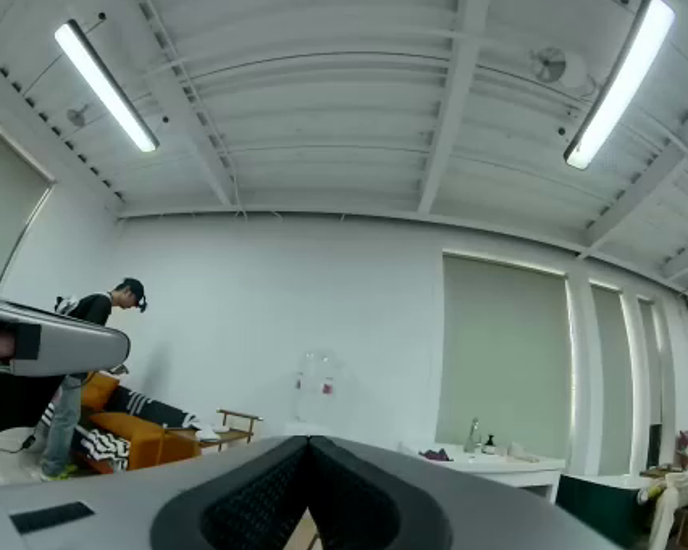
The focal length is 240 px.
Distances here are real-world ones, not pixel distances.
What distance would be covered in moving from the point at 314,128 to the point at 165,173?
172.3 cm

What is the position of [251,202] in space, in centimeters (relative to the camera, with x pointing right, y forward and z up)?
(-92.3, 236.0, 76.3)

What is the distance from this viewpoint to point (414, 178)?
2089mm

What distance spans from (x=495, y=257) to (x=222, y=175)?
2.702m

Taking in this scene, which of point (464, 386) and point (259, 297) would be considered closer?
point (464, 386)

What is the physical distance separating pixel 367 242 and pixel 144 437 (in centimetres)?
228.0

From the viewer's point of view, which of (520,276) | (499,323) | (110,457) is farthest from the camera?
(520,276)

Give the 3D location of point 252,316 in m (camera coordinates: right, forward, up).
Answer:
(-0.777, 1.953, -0.347)

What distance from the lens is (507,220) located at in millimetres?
2144

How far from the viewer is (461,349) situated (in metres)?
1.859

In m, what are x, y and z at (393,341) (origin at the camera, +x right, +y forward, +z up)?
(0.391, 1.840, -0.505)

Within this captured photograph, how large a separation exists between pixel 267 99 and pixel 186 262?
173.8cm

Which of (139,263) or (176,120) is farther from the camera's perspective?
(139,263)

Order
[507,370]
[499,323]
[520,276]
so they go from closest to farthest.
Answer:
[507,370]
[499,323]
[520,276]

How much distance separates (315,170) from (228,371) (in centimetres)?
190.5

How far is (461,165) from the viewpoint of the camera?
1866mm

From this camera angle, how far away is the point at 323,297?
6.638 feet

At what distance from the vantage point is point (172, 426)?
55.94 inches

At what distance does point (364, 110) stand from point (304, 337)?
1748 millimetres

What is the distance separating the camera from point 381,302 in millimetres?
1996

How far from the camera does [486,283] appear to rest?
215.2 centimetres

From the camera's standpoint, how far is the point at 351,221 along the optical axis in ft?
7.884

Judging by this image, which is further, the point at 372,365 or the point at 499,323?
the point at 499,323
